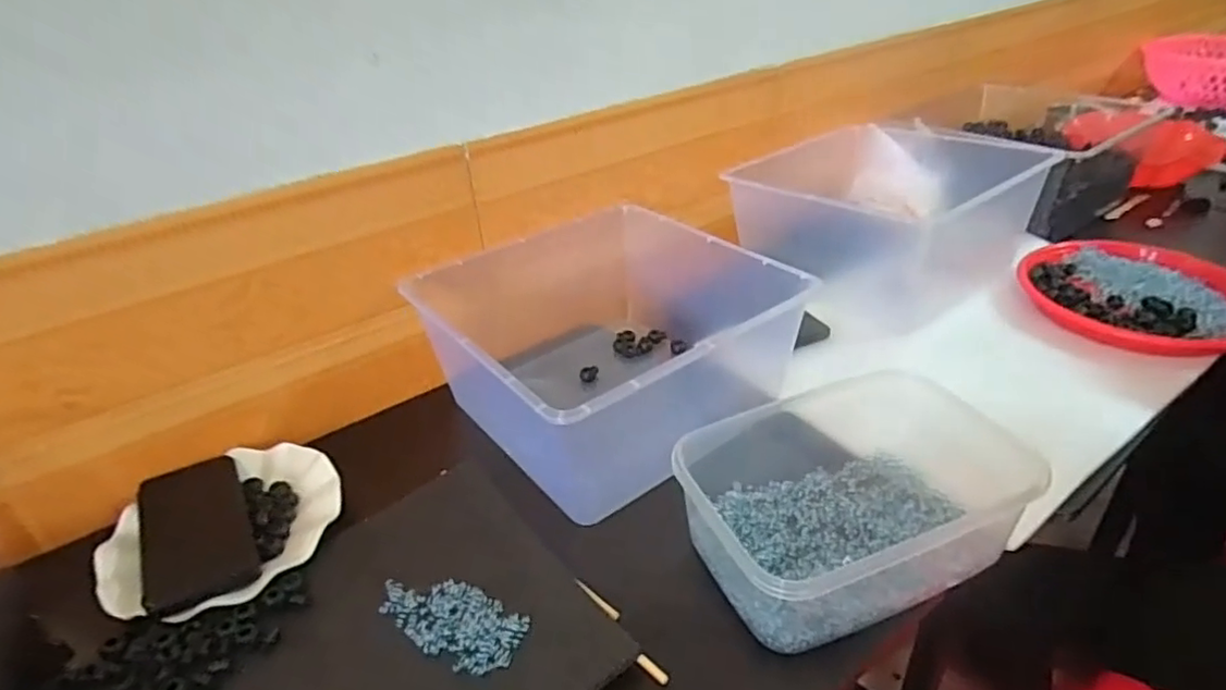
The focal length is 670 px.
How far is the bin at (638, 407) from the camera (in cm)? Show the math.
Edges: (515, 461), (811, 275)
True span ~ 36.1 cm
Apparent span = sqrt((811 - 515)**2 + (461 - 275)**2) = 350 px
Distance = focal length * true span / apparent span = 670 * 36.1 / 350 = 69.1 cm
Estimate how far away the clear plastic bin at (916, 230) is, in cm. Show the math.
Edges: (724, 176), (1036, 202)
True span ~ 42.0 cm
Apparent span = sqrt((1036 - 724)**2 + (202 - 176)**2) = 313 px
Distance = focal length * true span / apparent span = 670 * 42.0 / 313 = 89.9 cm
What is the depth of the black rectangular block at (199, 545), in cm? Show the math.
Edges: (169, 471), (207, 600)
True span ~ 11.3 cm
Apparent span = sqrt((207 - 169)**2 + (600 - 471)**2) = 134 px
Distance = focal length * true span / apparent span = 670 * 11.3 / 134 = 56.5 cm
